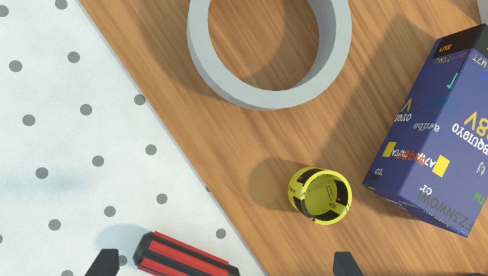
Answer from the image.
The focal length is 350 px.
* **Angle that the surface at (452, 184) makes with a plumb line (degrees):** 90°
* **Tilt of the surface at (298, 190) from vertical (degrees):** 0°
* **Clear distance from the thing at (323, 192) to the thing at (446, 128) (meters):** 0.02 metres
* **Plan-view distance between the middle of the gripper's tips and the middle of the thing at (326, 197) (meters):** 0.07 metres
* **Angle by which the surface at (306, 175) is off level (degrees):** 89°
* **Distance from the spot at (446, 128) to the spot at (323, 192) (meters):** 0.08 metres
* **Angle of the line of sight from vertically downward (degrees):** 12°
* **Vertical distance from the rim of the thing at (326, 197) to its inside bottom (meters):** 0.02 metres
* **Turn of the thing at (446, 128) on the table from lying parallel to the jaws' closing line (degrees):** 62°
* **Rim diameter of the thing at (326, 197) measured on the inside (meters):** 0.03 metres
